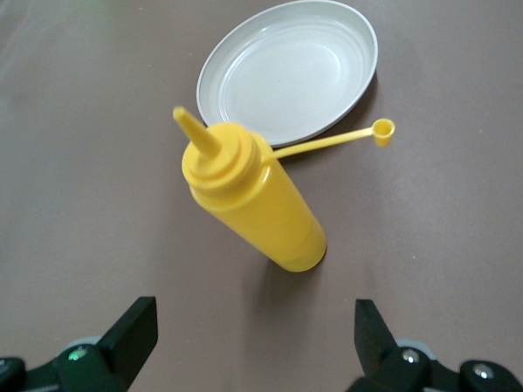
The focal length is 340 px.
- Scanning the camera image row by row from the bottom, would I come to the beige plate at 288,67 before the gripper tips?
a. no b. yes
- a.
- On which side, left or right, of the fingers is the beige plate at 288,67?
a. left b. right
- b.
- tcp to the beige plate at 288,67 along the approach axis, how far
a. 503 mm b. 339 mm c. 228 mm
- c.
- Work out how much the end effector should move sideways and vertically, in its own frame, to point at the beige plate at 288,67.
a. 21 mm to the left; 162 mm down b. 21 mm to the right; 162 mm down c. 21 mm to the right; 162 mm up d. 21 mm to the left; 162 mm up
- c.
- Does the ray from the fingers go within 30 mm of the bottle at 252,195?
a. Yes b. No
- b.
